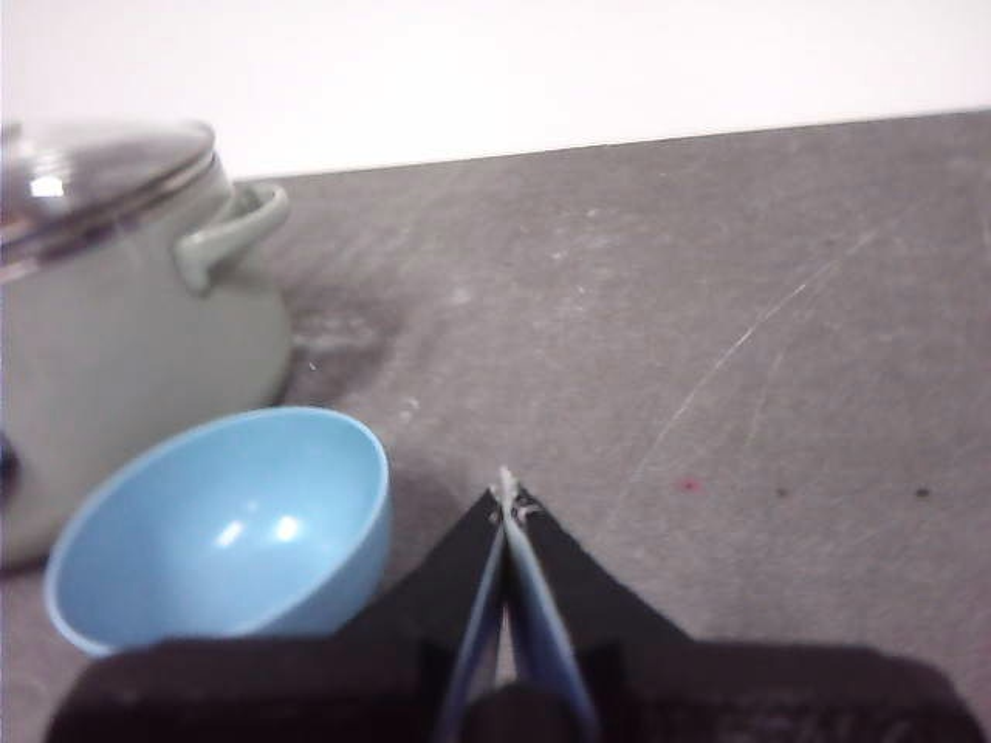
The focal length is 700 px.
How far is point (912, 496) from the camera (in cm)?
28.1
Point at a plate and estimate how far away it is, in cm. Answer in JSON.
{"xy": [226, 525], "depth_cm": 29.8}
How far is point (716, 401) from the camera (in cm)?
35.1
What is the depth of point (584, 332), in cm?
42.8
